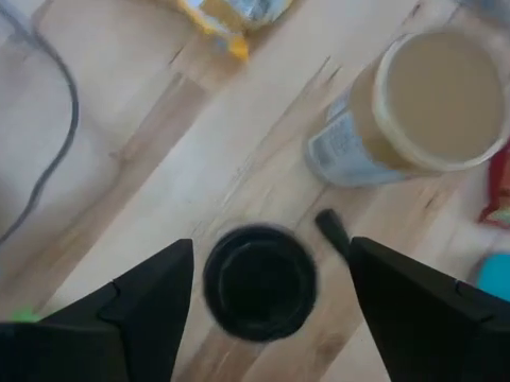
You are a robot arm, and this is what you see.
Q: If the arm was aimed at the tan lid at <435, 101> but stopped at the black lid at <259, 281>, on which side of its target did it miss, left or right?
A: Left
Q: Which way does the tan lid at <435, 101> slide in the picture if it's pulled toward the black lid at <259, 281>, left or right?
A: Left
